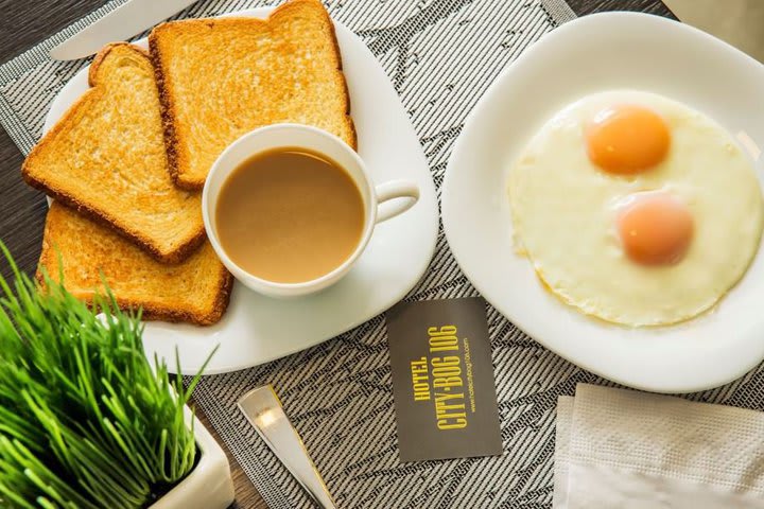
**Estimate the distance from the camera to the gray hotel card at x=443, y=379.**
Roughly 645 millimeters.

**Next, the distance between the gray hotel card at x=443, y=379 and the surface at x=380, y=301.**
Roughly 59 millimeters.

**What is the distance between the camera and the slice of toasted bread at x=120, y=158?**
Roughly 633 millimeters.

